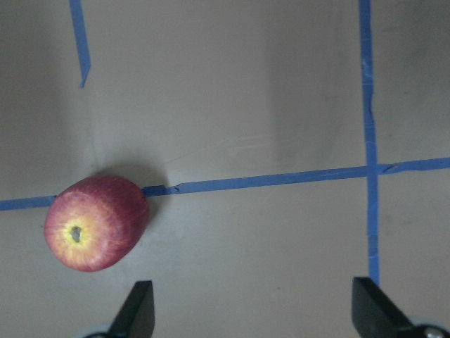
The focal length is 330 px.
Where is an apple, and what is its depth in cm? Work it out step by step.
Location: (95, 221)
Endpoints: (73, 185), (121, 258)
Span in the image = √((121 - 73)² + (258 - 185)²) = 87 px
Actual span ≈ 6.8 cm
Depth = focal length · actual span / span in the image = 330 · 6.8 / 87 = 25.8 cm
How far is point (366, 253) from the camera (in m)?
0.312
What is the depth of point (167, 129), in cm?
29.3
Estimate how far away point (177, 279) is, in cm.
32.1
